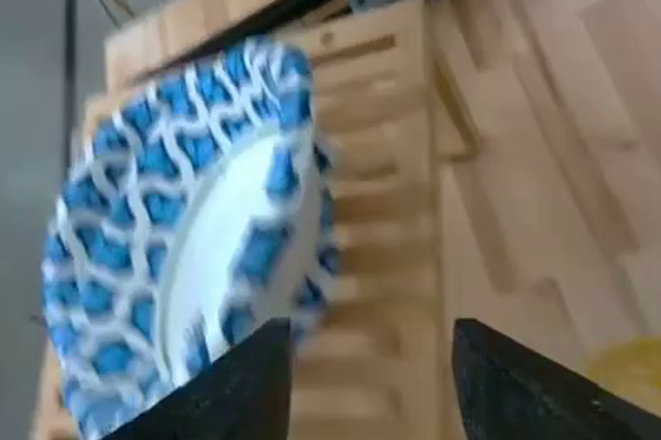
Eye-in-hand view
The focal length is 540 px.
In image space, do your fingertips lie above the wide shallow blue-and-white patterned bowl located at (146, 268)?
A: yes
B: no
B
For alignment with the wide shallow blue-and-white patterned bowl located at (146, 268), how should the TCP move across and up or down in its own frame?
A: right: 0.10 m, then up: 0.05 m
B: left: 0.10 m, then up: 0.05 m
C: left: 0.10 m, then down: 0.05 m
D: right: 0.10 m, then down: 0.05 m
C
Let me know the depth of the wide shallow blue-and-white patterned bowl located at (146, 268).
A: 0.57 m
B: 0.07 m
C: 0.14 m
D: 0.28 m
D
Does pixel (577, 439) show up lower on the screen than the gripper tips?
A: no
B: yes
B
